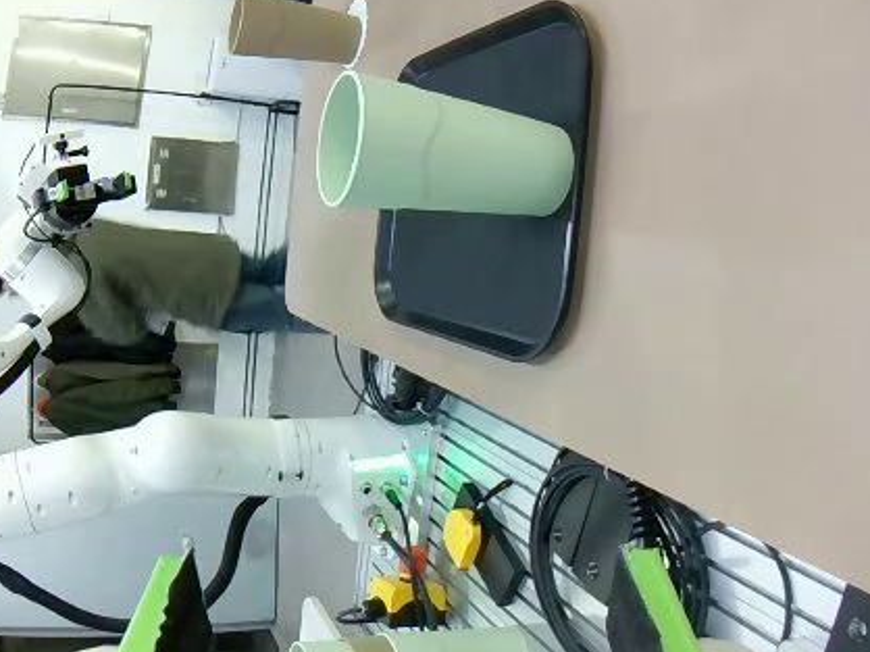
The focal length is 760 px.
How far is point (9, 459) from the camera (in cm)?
87.7
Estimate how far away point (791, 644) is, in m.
0.455
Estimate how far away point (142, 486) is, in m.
0.913
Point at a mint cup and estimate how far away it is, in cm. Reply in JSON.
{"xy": [400, 144], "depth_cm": 43.4}
